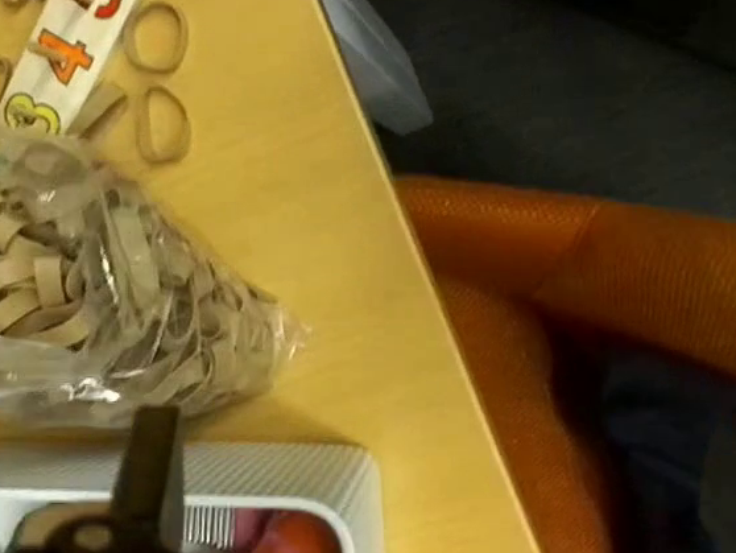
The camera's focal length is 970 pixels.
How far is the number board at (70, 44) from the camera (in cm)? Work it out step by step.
Real span ≈ 5.5 cm
Edges: (35, 28), (108, 63)
Span in the image = sqrt((108 - 35)^2 + (63 - 28)^2) = 81 px
Depth = focal length * real span / span in the image = 970 * 5.5 / 81 = 65.9 cm
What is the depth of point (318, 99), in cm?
59.3
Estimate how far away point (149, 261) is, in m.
0.475
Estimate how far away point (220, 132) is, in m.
0.611
